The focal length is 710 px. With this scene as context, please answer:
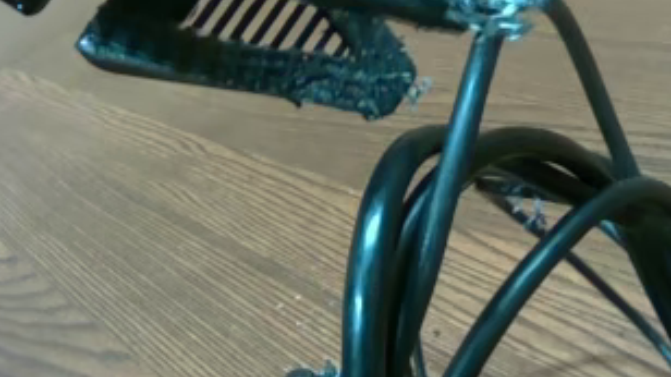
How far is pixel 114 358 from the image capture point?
408mm

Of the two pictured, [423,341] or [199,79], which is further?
[423,341]

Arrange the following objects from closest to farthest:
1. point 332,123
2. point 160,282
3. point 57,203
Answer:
point 160,282, point 332,123, point 57,203

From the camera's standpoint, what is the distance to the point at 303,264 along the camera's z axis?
0.418 meters

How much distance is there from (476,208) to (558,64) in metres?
0.159

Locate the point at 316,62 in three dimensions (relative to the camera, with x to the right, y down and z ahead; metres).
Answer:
(-0.004, -0.029, 0.164)

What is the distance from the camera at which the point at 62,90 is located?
2.580 feet

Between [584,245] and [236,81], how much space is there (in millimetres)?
246

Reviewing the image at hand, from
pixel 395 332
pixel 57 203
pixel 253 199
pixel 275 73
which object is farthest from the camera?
pixel 57 203

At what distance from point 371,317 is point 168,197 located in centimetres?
46.2

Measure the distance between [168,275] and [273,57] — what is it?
313 millimetres

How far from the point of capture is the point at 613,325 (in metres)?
0.312

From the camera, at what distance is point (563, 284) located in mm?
341

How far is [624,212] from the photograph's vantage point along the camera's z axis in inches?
4.67

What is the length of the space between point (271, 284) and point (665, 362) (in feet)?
0.702

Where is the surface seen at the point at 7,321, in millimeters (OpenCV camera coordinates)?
(-210, 85, 471)

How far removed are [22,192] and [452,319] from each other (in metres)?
0.420

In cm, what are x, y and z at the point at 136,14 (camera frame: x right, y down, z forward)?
(-4.5, -3.9, 16.0)

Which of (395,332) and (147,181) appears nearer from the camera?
(395,332)

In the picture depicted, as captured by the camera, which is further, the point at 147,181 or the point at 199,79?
the point at 147,181

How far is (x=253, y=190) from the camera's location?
0.498 metres

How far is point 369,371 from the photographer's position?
8.2 cm

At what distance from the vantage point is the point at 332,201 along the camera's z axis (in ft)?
1.502
